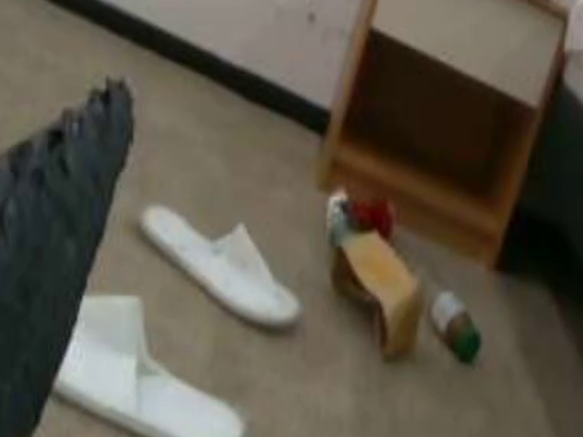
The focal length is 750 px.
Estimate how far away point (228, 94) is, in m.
1.768
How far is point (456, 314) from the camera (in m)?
1.212
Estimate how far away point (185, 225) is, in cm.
112.2
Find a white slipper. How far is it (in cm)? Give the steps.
Pixel: (228, 266)
Edges: (170, 209), (294, 322)
Apparent size = √((294 - 170)² + (322 - 209)²) = 168 px
Real size ≈ 25.1 cm
Depth = focal length · real size / apparent size = 750 · 25.1 / 168 = 112.1 cm
